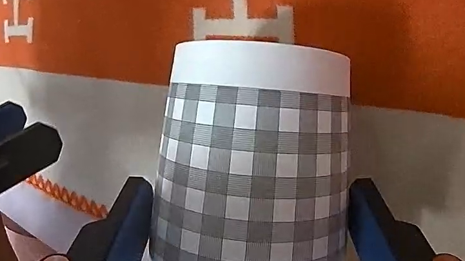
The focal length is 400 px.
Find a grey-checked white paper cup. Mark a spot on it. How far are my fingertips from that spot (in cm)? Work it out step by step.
Where the fingertips would meet: at (252, 200), depth ≈ 12.9 cm
Grey-checked white paper cup: at (250, 197), depth ≈ 8.9 cm
Ahead = object depth − fingertip depth = 8.9 − 12.9 = -4.0 cm
Right of the fingertips ≈ -0.1 cm
Down from the fingertips ≈ -1.2 cm
Straight-line distance = √(ahead² + right² + down²) = √((-4.0)² + (-0.1)² + (-1.2)²) = 4.2 cm
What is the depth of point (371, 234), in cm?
9.3
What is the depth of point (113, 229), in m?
0.091
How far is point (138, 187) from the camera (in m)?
0.109
